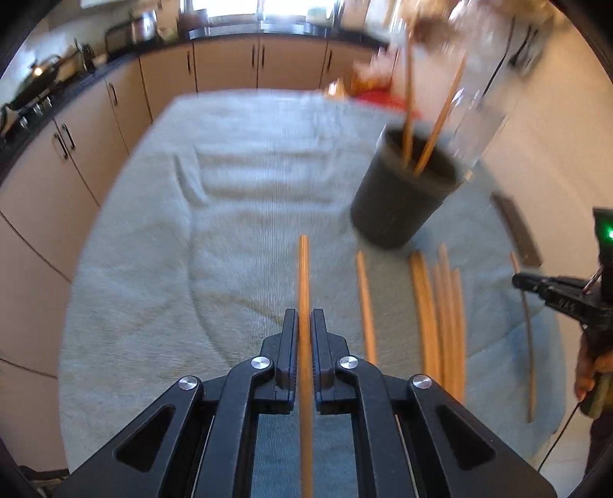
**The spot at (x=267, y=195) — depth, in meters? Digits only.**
0.252

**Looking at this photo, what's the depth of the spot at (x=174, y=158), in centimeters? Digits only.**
26.8

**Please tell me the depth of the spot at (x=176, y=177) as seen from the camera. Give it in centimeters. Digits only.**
25.0

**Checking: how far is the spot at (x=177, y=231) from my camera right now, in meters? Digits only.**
0.213

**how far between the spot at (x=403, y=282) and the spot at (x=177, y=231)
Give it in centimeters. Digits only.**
23.4

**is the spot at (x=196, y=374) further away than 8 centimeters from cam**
yes

